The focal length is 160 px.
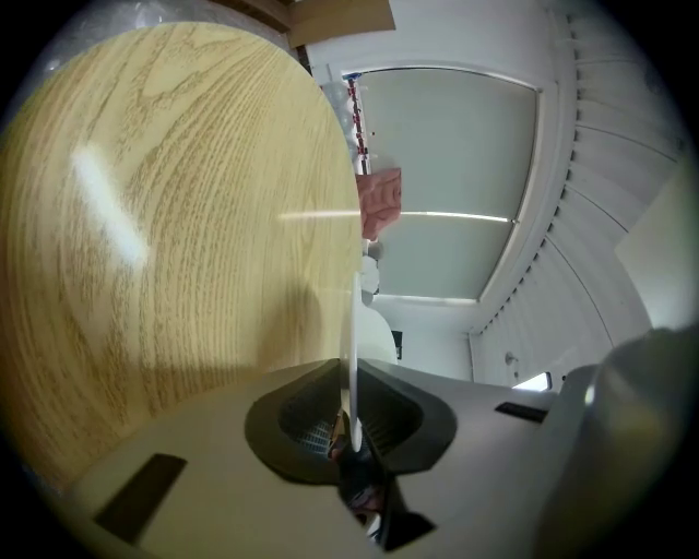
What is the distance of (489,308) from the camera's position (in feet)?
7.68

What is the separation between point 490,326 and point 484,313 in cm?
35.2

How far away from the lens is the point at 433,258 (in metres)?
2.32

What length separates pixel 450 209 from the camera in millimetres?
1766

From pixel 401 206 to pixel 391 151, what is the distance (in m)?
0.68

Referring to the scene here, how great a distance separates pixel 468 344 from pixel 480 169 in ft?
10.45

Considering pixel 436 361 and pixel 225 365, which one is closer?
pixel 225 365

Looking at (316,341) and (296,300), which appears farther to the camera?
(316,341)

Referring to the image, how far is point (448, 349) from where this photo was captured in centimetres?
290.1

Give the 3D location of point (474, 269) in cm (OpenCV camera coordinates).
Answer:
(203.9, -17.3, 222.1)

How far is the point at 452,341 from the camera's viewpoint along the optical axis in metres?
2.98

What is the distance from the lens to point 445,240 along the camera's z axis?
207.5 cm

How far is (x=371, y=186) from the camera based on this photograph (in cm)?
135.3

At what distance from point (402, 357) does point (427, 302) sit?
1.20 metres

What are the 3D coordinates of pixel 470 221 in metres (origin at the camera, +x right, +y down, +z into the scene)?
(1.618, -0.769, 1.779)

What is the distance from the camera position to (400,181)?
164.0cm

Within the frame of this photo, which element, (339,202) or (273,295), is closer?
(273,295)

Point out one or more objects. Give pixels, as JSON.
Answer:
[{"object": "table", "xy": [164, 218]}, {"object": "plate", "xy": [354, 328]}]
